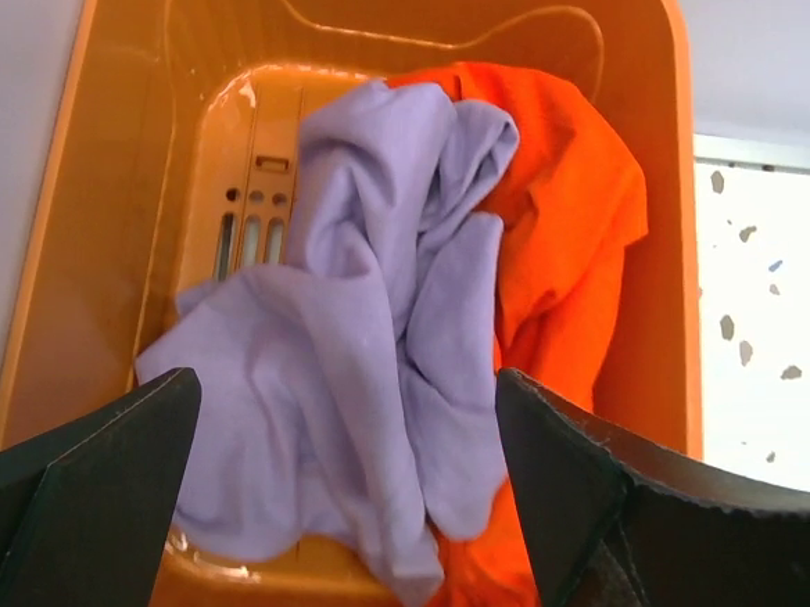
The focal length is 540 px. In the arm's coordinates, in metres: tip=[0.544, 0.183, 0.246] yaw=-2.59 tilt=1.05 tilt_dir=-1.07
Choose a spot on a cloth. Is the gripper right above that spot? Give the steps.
Cloth: pixel (343, 358)
Going straight down, the gripper lands at: (336, 388)
Offset right in the image ≈ 0.002 m
Offset up in the image ≈ 0.012 m
Image right, in the arm's axes = (cos(yaw), sin(yaw)) = (cos(-2.59), sin(-2.59)) = (-0.852, -0.524)
Image up, in the arm's axes = (-sin(yaw), cos(yaw)) = (0.524, -0.852)
Move = offset right × image right + offset up × image up = 0.002 × (-0.852, -0.524) + 0.012 × (0.524, -0.852) = (0.005, -0.011) m
New position = tip + move = (0.544, 0.183) + (0.005, -0.011) = (0.549, 0.172) m
Distance to move = √(0.005² + (-0.011)²) = 0.012 m
Lined up (within 0.02 m)? 0.012 < 0.02, so yes
